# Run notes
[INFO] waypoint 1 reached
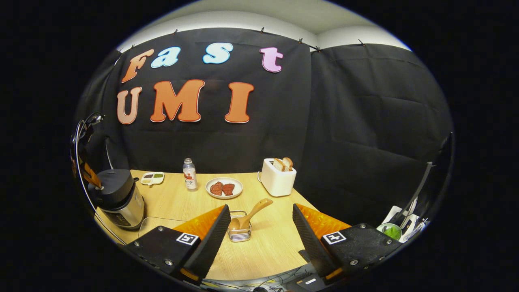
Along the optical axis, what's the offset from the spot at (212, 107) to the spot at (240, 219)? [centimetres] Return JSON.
{"answer_cm": -40.2}
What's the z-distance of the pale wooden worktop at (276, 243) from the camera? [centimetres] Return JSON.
{"answer_cm": 31.4}
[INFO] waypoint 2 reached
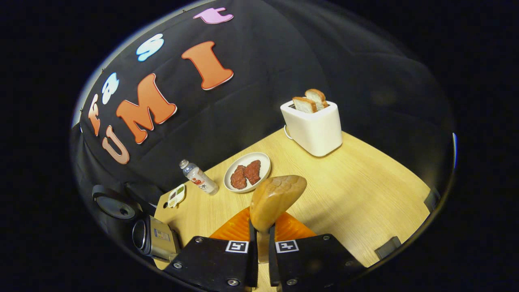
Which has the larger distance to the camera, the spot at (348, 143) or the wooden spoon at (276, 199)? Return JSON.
{"answer": "spot at (348, 143)"}
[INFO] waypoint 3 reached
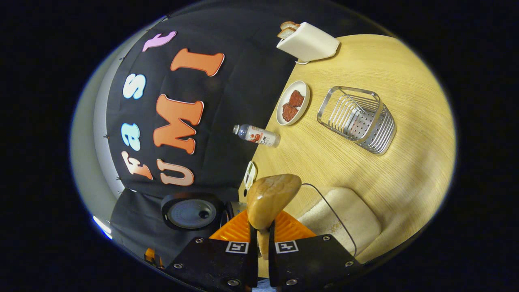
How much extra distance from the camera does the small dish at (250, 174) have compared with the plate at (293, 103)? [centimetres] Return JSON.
{"answer_cm": 28.0}
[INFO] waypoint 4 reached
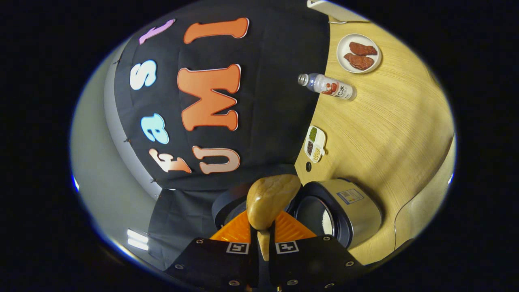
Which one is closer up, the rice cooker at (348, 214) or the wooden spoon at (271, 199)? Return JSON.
{"answer": "wooden spoon"}
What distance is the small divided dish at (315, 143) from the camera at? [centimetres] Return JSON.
{"answer_cm": 58.6}
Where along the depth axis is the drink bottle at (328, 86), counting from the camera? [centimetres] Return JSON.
{"answer_cm": 27.2}
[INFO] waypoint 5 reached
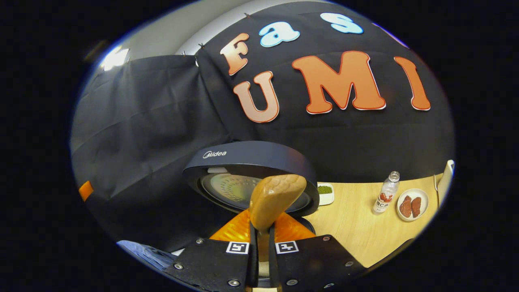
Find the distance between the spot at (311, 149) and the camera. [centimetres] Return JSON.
{"answer_cm": 63.0}
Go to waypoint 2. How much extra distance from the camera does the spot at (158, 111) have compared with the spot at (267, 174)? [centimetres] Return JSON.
{"answer_cm": 6.2}
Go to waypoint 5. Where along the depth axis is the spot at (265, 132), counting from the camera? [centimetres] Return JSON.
{"answer_cm": 75.4}
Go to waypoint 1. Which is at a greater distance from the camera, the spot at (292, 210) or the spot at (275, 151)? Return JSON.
{"answer": "spot at (275, 151)"}
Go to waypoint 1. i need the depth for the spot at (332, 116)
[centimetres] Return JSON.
{"answer_cm": 78.2}
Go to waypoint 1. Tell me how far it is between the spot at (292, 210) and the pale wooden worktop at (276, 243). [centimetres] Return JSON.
{"answer_cm": 21.2}
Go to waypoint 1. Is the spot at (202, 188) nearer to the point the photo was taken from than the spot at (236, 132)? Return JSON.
{"answer": true}
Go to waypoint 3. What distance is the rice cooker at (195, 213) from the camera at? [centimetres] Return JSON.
{"answer_cm": 37.9}
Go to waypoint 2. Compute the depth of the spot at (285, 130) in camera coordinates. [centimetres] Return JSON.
{"answer_cm": 59.3}
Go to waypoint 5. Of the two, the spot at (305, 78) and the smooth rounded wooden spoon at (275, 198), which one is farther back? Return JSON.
{"answer": "spot at (305, 78)"}
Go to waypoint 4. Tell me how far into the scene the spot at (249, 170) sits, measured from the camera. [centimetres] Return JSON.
{"answer_cm": 93.9}
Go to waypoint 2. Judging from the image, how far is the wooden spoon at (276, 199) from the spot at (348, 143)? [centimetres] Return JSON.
{"answer_cm": 39.2}
